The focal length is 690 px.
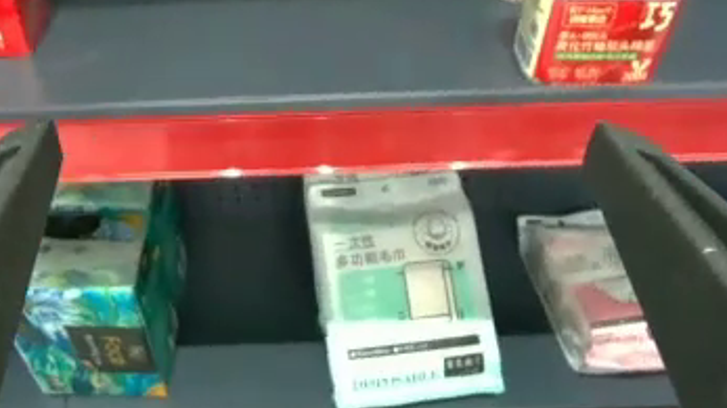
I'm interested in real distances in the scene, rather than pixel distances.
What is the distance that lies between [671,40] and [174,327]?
1.776ft

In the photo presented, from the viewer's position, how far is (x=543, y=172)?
2.873 feet

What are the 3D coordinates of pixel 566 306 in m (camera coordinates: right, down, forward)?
(0.222, 0.113, 0.794)

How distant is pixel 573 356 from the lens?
0.773 metres

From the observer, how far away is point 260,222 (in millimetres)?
842

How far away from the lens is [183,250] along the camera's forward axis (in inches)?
30.42

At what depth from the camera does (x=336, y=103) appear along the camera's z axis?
414 millimetres

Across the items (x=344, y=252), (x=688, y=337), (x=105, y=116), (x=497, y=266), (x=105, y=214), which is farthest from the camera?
(x=497, y=266)

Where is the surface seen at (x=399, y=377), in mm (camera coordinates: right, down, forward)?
(34, 174, 702)

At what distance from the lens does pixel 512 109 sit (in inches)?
16.77

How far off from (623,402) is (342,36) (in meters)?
0.508

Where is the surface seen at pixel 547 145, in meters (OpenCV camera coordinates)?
(0.113, -0.036, 0.437)

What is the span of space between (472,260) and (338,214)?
0.150 metres

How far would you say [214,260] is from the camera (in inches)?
31.81

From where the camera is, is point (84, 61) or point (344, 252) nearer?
point (84, 61)

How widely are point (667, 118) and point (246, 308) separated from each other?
0.495 meters

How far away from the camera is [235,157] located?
1.358 feet

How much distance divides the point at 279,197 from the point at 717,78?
0.508 meters

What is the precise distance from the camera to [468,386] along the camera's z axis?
717 mm

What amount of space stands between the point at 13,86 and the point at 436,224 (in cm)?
46.4

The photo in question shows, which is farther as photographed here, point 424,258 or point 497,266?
point 497,266

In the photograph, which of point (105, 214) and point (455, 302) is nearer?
point (105, 214)

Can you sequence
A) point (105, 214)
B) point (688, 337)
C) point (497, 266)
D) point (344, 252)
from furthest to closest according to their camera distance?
point (497, 266), point (344, 252), point (105, 214), point (688, 337)
